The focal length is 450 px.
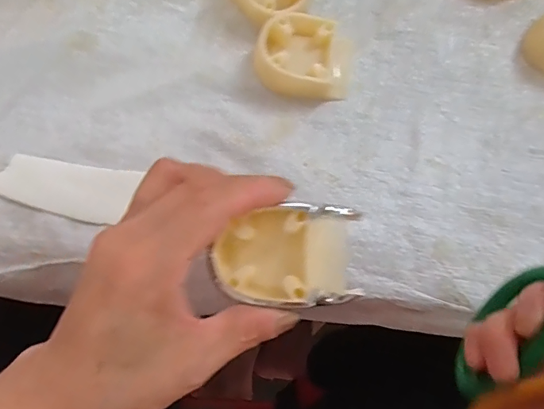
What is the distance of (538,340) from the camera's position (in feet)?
0.63

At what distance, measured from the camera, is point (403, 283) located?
0.860 feet

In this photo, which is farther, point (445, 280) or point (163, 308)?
point (445, 280)

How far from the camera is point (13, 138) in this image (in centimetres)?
28.3

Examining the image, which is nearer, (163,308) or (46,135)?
(163,308)

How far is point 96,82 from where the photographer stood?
0.956 ft

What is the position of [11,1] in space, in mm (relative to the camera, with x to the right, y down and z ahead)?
(-178, -139, 306)

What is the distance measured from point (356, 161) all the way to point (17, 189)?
0.21m

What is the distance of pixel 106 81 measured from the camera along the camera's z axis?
0.29 meters

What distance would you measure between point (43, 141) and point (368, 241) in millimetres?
211

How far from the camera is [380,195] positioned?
0.27 metres

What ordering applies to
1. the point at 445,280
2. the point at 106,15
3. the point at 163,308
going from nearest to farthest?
the point at 163,308 < the point at 445,280 < the point at 106,15

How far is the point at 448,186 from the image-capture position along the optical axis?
27.4 centimetres

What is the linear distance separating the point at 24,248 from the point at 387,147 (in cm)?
23.2

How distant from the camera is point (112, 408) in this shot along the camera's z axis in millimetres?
178

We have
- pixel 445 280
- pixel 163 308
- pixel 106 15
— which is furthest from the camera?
pixel 106 15

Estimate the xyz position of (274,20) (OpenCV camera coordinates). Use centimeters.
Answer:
(0.1, -11.4, 27.9)

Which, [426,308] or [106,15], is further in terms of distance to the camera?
[106,15]

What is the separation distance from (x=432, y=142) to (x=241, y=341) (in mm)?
173

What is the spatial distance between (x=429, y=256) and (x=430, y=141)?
7.2 centimetres

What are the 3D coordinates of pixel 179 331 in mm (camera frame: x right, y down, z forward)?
(-37, 51, 181)

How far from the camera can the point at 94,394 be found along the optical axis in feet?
0.57

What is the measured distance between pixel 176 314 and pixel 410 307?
0.480ft
